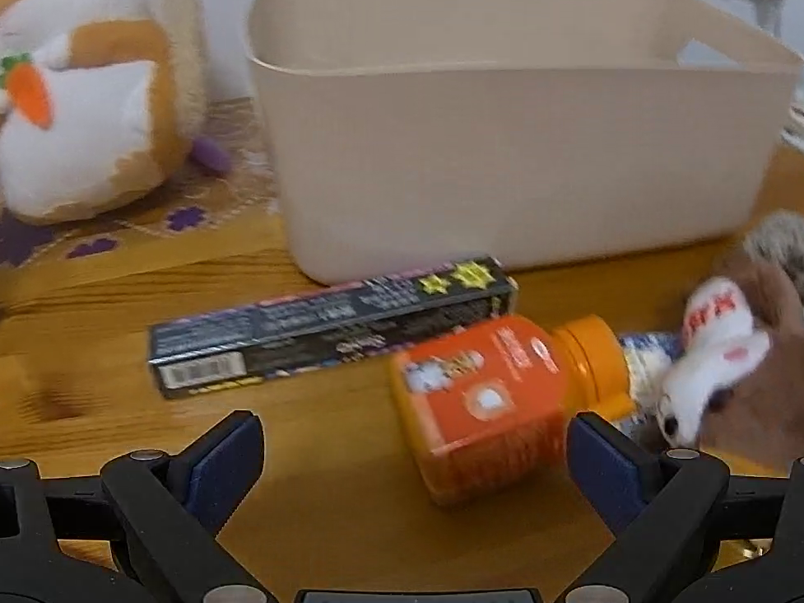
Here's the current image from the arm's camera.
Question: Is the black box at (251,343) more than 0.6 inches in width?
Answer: yes

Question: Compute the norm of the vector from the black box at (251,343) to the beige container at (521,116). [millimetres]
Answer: 144 millimetres

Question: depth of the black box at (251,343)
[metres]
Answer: 0.25 metres

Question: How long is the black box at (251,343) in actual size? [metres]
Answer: 0.16 metres

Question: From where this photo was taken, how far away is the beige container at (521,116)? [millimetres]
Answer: 243 millimetres

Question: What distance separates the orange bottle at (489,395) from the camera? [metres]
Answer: 0.20 metres

